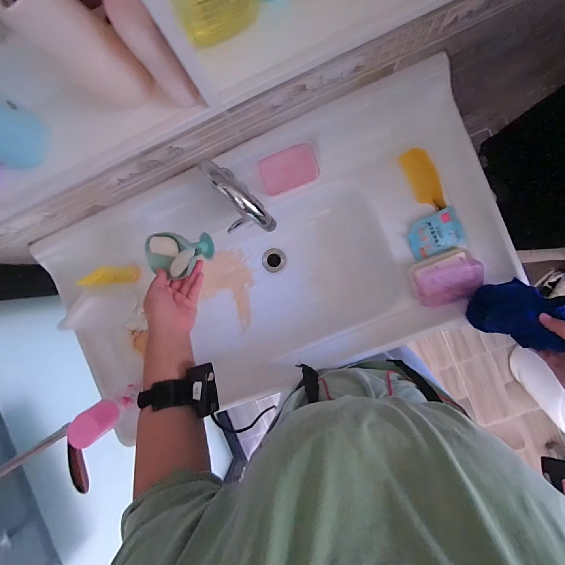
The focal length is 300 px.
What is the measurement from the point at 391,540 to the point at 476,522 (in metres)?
0.059

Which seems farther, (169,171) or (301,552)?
(169,171)

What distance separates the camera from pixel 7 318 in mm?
637

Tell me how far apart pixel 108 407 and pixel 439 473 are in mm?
520

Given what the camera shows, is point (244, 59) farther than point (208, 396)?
No

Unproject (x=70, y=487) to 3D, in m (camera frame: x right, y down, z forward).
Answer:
(-0.437, 0.422, 0.625)

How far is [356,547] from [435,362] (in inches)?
52.47

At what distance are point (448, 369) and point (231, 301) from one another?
111.7 centimetres

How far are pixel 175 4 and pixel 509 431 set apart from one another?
181.7 centimetres

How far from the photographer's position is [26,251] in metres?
0.624

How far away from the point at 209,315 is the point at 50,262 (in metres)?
0.347

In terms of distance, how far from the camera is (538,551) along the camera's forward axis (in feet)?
0.645

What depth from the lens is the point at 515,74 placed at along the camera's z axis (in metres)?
0.748

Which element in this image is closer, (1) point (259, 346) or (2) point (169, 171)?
(2) point (169, 171)

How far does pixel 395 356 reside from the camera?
78.7 cm

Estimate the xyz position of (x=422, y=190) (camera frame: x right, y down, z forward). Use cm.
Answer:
(28.0, -18.4, 60.8)

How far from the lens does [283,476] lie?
0.253 meters

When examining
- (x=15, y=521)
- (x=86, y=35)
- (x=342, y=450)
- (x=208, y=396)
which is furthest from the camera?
(x=15, y=521)

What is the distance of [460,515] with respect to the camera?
216mm

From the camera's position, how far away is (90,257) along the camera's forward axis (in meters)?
0.672

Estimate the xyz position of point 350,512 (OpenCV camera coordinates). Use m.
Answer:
(0.051, 0.174, 0.230)

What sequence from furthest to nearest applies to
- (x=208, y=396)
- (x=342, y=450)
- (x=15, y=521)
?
(x=15, y=521), (x=208, y=396), (x=342, y=450)

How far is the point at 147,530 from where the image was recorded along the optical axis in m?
0.276
